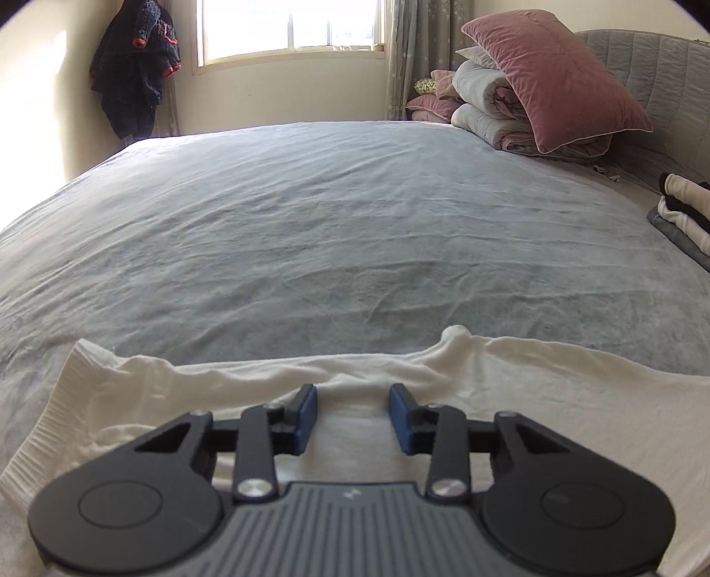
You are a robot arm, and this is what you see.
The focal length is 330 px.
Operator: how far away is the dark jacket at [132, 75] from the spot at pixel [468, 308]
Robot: Approximately 240.3 cm.
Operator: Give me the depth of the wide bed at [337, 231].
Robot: It's 34.4 cm away.
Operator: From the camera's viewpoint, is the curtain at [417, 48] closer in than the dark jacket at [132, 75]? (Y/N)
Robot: N.
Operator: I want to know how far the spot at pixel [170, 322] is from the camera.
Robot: It's roughly 22.3 cm from the lens.
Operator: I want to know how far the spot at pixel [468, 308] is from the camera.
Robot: Maybe 24.0 cm.
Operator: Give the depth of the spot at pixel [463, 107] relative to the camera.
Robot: Looks like 114.0 cm.
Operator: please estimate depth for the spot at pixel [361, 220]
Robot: Approximately 36.8 cm.
